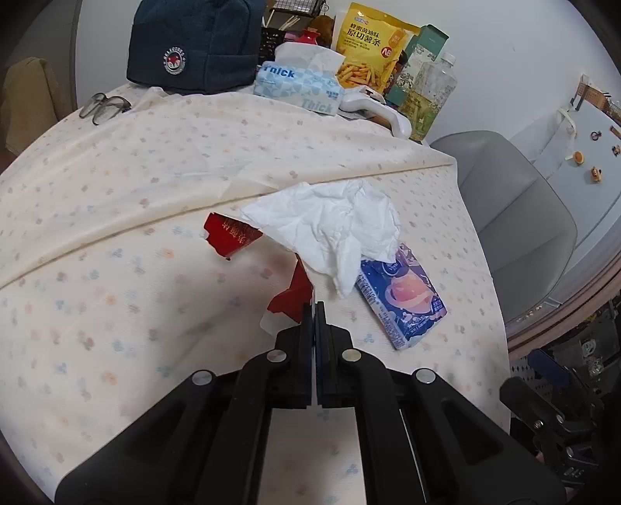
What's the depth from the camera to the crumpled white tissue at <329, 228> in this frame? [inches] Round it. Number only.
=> 6
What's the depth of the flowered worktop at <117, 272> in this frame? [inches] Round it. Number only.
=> 4
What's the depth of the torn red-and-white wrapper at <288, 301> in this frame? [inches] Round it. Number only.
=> 5
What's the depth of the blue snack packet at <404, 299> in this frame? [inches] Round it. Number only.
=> 6
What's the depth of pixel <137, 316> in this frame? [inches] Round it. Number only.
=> 4
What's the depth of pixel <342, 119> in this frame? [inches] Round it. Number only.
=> 14
